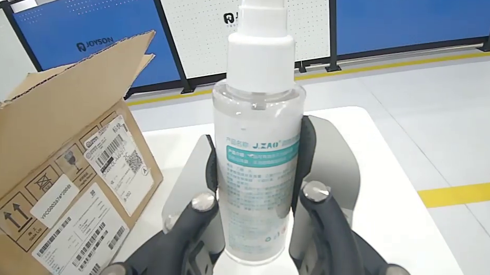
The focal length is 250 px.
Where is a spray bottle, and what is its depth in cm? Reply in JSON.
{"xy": [259, 101], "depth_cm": 9.3}
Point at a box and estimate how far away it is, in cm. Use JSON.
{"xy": [46, 182], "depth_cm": 24.1}
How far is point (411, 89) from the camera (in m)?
1.86
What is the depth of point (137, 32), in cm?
234.0
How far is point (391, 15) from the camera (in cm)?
229.8
